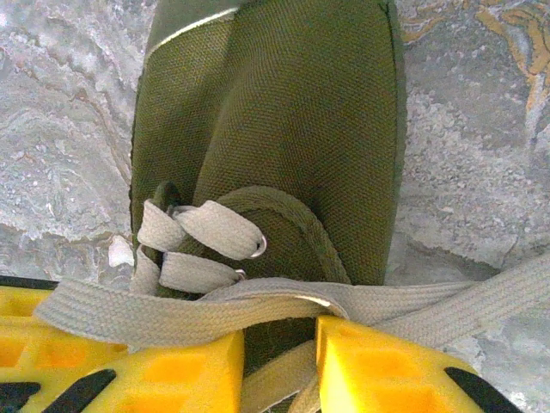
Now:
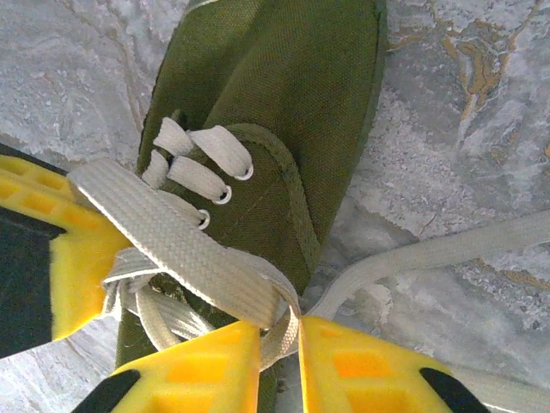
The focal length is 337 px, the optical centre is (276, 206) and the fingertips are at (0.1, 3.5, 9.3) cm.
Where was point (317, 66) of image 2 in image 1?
[320, 91]
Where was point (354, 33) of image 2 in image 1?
[359, 37]
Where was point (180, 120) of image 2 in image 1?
[165, 199]
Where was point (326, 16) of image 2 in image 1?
[318, 25]
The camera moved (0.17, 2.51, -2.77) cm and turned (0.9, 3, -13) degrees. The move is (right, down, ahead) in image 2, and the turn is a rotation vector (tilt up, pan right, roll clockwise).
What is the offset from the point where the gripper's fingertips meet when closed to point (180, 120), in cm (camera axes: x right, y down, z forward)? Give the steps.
Match in image 1: (165, 199)
Lens distortion: small
Corrected for the turn = (165, 199) rotated by (-0.9, -3, 13) degrees = (149, 177)
Disparity in y = 177 - 120 = 57 px
Pixels from centre = 177 - 206 = -29 px
Depth = (focal length * move down - pixels from centre * move ahead) / disparity = (337 * 2.51 - (-29) * (-2.77)) / 57 = (845.87 - 80.33) / 57 = 765.54 / 57 = 13.4 cm
Right of the camera = (x - centre x) * depth / focal length = (180 - 276) * 13.4 / 337 = -3.8 cm
Down from the camera = (y - centre y) * depth / focal length = (120 - 206) * 13.4 / 337 = -3.4 cm
Offset = (right, down, depth) - fingertips = (-3.8, -3.4, 13.4) - (0.1, 3.5, 9.3) = (-3.9, -6.9, 4.1) cm
Between the fingers? no
